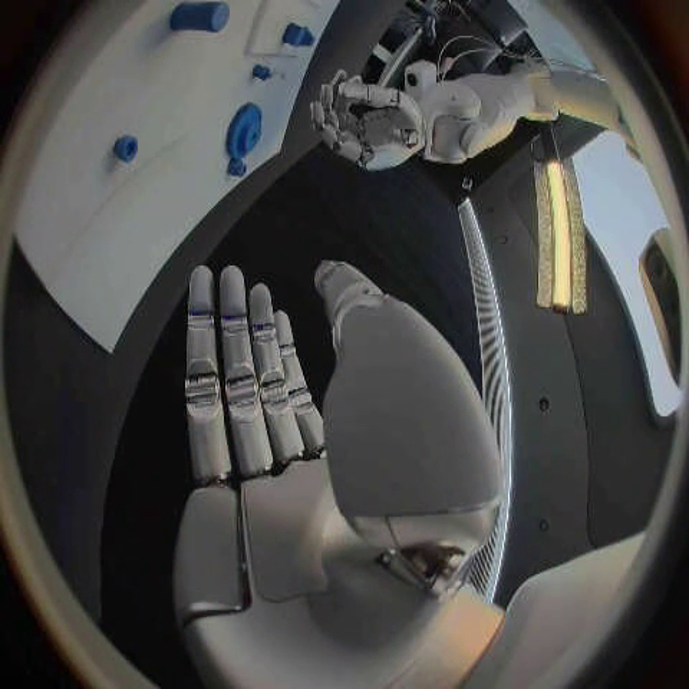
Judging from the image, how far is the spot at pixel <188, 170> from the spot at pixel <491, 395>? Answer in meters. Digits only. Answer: 2.13
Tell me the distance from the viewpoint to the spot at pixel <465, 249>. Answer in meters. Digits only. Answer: 2.23
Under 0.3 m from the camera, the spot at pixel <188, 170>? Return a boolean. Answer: True
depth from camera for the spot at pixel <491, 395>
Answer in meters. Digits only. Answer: 1.45
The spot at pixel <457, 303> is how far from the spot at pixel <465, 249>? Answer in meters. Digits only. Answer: 1.14
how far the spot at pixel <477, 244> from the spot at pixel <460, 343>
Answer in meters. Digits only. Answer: 1.45
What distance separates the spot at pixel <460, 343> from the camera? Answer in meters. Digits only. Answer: 1.52
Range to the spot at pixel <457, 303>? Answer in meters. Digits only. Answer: 1.66
